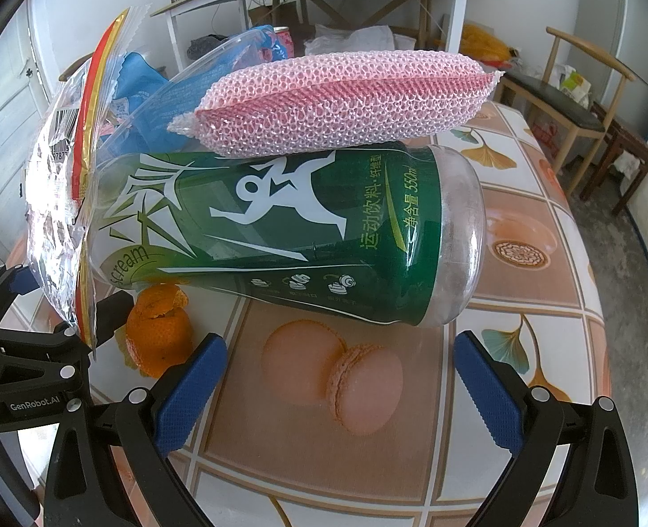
Find the distance between point <484, 124> and point <523, 364>. (in mm) Tell me briefly. Around 241 millimeters, point to point.
From where the camera stands, is point <540, 227> or point <484, 124> closer? Answer in a sentence. It looks like point <540, 227> is nearer.
Please tell me the depth of point <523, 364> as seen from the camera. (in mm) Answer in a sentence. That's 103 millimeters.
Could you work out the distance between point <538, 363> and point <353, 38>, in mm? Tell me briefly. Close to 1497 millimeters.
Estimate how far point <568, 292> lies from point <540, 227> in the physical scene. (in mm) Tell me briefly. About 51 millimeters apart.
Guess how far point <353, 38> is from the lens. (in mm) Tell me briefly. 1032 millimeters from the camera.
How far does the camera sit from point <342, 497>, in mm? Answer in a sentence. I'd estimate 80 millimeters.
